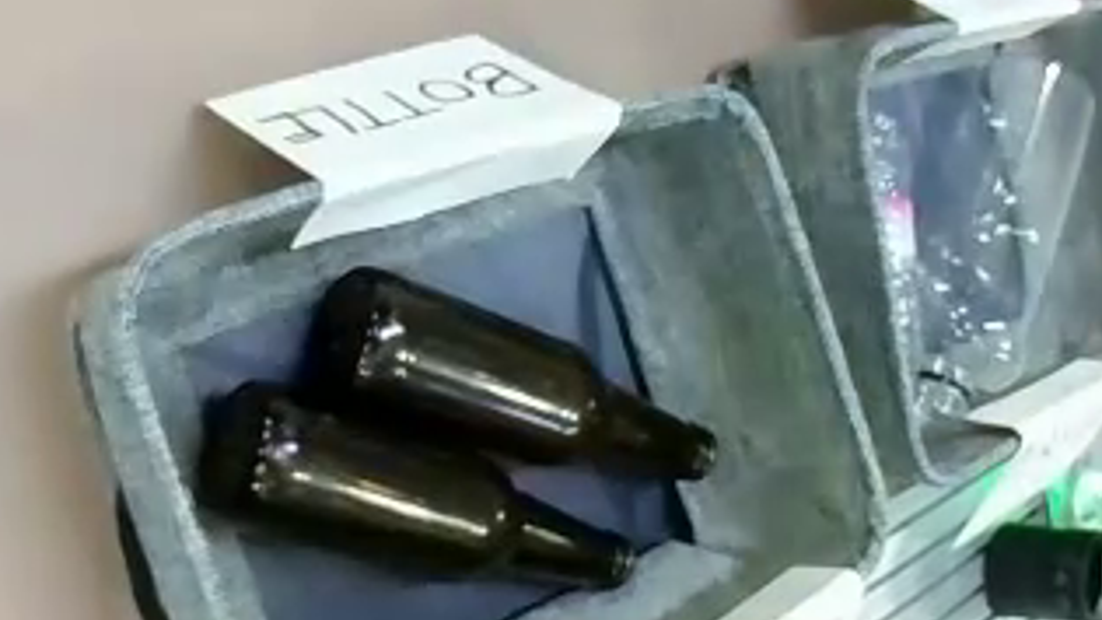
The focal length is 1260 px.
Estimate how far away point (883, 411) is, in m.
0.614
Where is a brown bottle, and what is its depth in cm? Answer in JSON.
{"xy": [407, 352], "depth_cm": 48.3}
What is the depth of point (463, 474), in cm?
50.6
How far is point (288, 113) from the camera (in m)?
0.461
